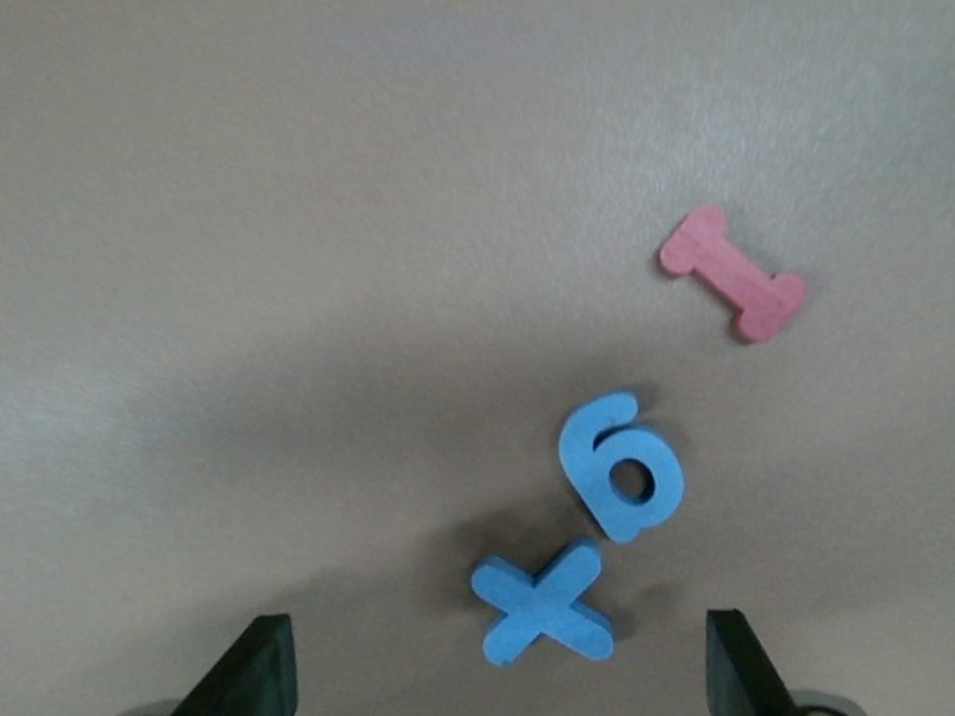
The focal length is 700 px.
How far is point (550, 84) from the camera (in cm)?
16.0
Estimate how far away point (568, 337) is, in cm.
16.7
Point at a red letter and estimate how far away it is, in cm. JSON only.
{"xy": [733, 273], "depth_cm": 15.6}
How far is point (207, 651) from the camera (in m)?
0.180
